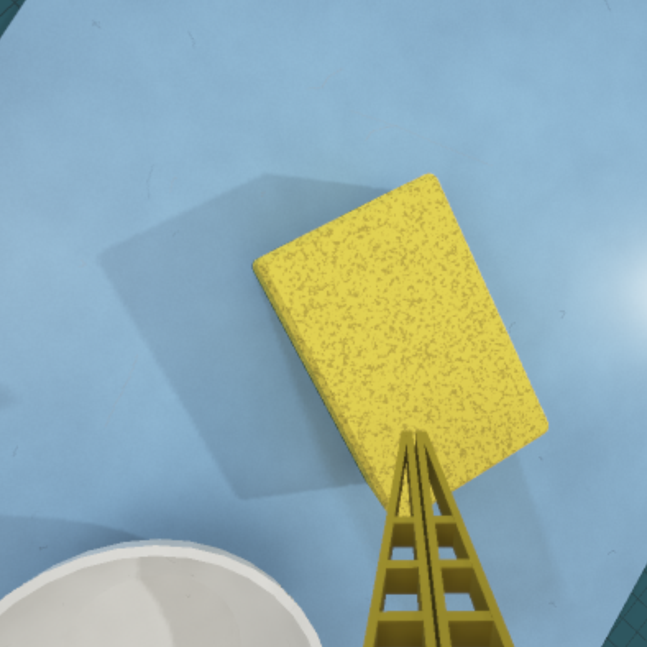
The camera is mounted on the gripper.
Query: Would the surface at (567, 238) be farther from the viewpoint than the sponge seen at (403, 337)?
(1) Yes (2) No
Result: 1
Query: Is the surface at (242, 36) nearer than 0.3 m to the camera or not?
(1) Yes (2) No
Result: 1
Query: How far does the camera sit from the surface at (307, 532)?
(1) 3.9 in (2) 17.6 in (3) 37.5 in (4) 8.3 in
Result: 4
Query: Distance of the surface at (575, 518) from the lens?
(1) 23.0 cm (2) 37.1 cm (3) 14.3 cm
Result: 1
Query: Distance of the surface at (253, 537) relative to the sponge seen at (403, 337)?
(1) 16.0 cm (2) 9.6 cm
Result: 2
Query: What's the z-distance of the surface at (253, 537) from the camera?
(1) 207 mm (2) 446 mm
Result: 1
